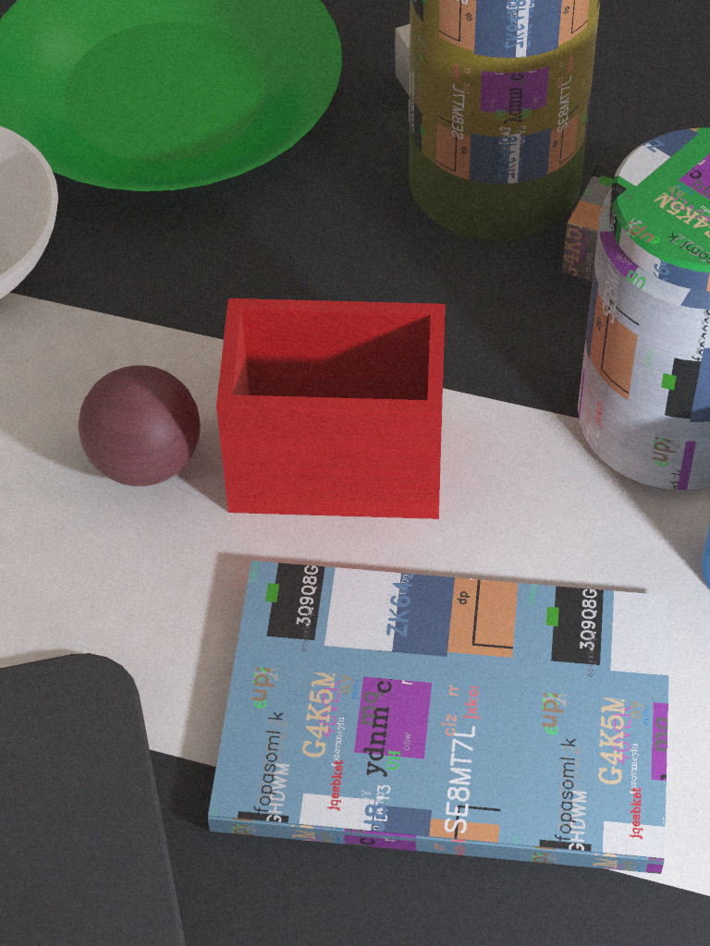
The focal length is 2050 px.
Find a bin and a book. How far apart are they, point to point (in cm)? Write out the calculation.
Bin: at (331, 433), depth: about 87.3 cm
Book: at (448, 717), depth: about 84.6 cm
Offset across the image: about 12.7 cm
Depth offset = 87.3 - 84.6 = 2.7 cm
Straight-line distance = sqrt(offset across the image^2 + depth offset^2) = sqrt(12.7^2 + 2.7^2) = 13.0 cm
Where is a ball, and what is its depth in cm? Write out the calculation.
Location: (139, 425)
Opposite edges: (96, 383), (182, 468)
Span in the image = sqrt((182 - 96)^2 + (468 - 383)^2) = 121 px
True span: about 5.4 cm
Depth = focal length * true span / span in the image = 2050 * 5.4 / 121 = 91.5 cm
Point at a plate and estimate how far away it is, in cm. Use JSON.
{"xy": [165, 85], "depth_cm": 108.5}
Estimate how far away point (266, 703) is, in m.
0.85
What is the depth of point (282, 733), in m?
0.84
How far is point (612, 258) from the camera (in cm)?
83.7
